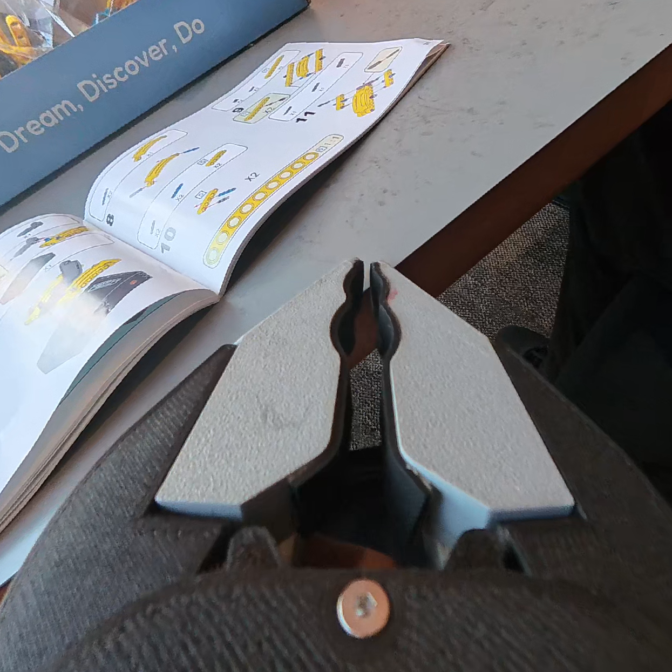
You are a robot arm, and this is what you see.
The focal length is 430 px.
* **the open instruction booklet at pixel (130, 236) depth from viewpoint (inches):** 8.5
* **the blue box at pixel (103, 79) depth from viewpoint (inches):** 10.9
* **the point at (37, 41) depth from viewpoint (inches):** 11.8
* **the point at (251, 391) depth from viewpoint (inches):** 3.4
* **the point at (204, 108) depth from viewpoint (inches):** 10.6
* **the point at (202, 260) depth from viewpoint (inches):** 7.2
